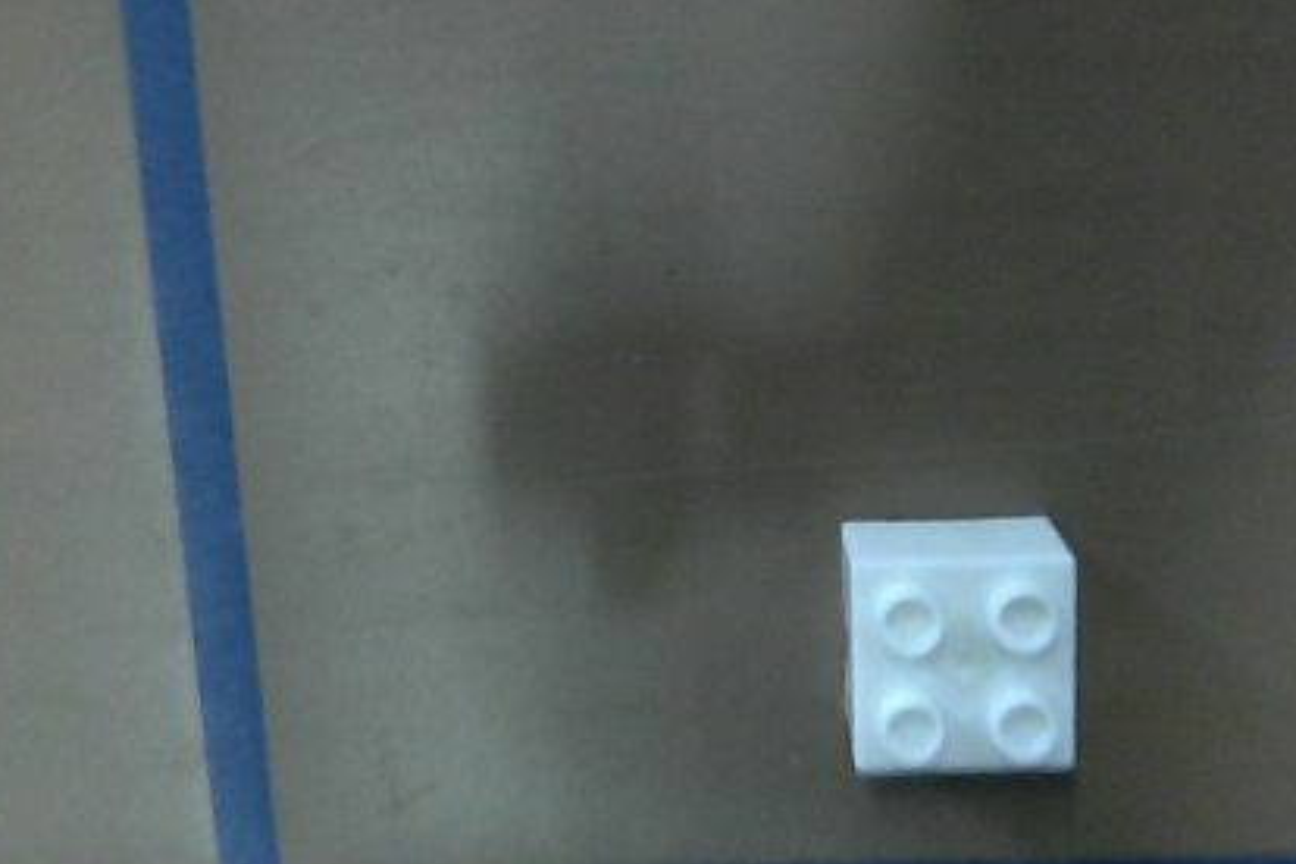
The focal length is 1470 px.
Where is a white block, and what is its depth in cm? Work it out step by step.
Pixel: (956, 605)
Endpoints: (959, 521), (959, 771)
Size in pixels = 771 - 521 = 250 px
True size: about 3.6 cm
Distance = focal length * true size / size in pixels = 1470 * 3.6 / 250 = 21.2 cm
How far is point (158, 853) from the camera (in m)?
0.239
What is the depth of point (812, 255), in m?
0.211
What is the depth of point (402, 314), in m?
0.215
